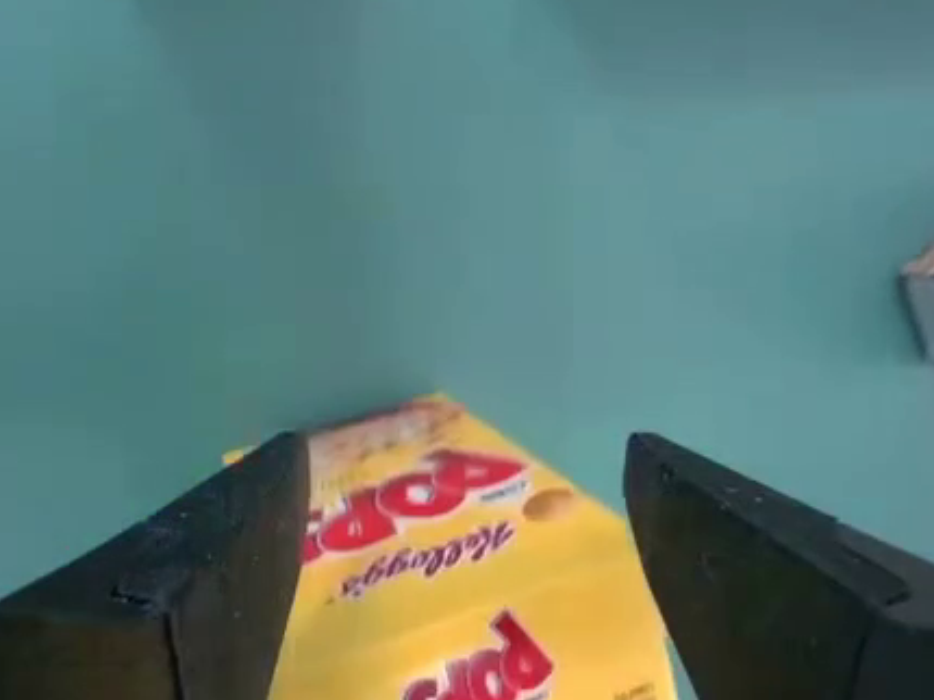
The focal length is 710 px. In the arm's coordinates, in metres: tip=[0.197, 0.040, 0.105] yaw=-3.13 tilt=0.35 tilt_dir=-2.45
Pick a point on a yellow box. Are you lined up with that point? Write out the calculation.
Yellow box: at (474, 618)
Where the gripper would land: (337, 354)
Offset right in the image ≈ 0.000 m
Offset up in the image ≈ -0.024 m
Image right, in the arm's axes = (cos(yaw), sin(yaw)) = (cos(-3.13), sin(-3.13)) = (-1.000, -0.012)
Image up, in the arm's axes = (-sin(yaw), cos(yaw)) = (0.012, -1.000)
Move = offset right * image right + offset up * image up = 0.000 * (-1.000, -0.012) + (-0.024) * (0.012, -1.000) = (0.000, 0.024) m
New position = tip + move = (0.197, 0.040) + (0.000, 0.024) = (0.197, 0.064) m
Length of the move = sqrt(0.000^2 + 0.024^2) = 0.024 m
Lined up (within 0.02 m)? 0.024 >= 0.02, so no
